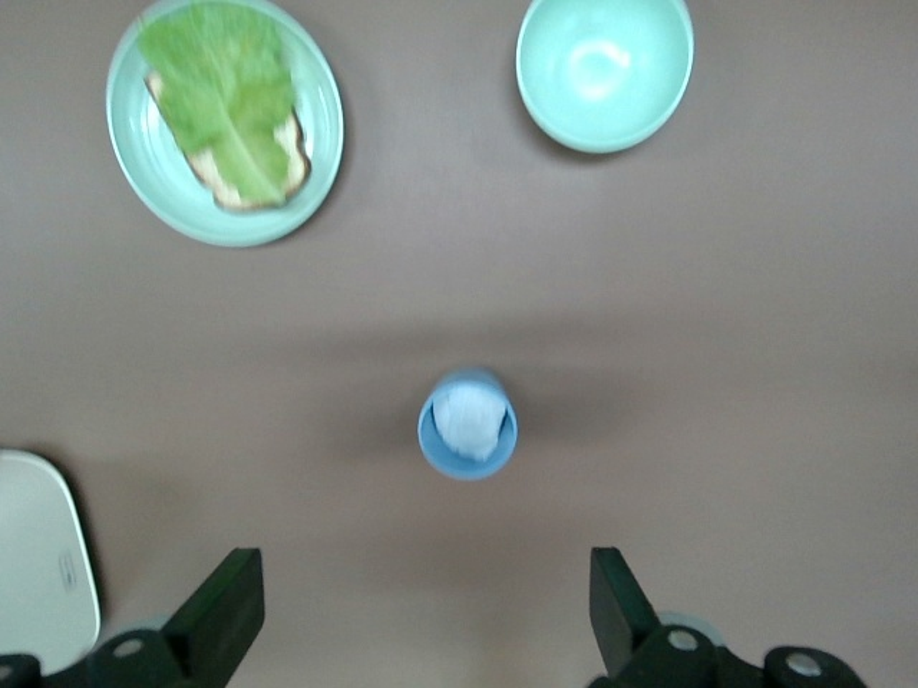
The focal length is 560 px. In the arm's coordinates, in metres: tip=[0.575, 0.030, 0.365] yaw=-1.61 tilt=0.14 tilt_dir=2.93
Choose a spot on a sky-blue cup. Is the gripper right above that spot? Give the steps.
Sky-blue cup: pixel (445, 459)
Where the gripper would land: (461, 327)
Gap right in the picture ~ -0.013 m
Gap up in the picture ~ -0.097 m
Picture right, in the arm's axes = (cos(yaw), sin(yaw)) = (cos(-1.61), sin(-1.61)) = (-0.039, -0.999)
Picture up, in the arm's axes = (-sin(yaw), cos(yaw)) = (0.999, -0.039)
Move = gap right * picture right + gap up * picture up = -0.013 * (-0.039, -0.999) + (-0.097) * (0.999, -0.039) = (-0.096, 0.017) m
Target = tip + move = (0.575, 0.030) + (-0.096, 0.017) = (0.479, 0.047) m
Distance to move = sqrt((-0.096)**2 + 0.017**2) = 0.097 m
Lined up (within 0.02 m)? 0.097 >= 0.02, so no
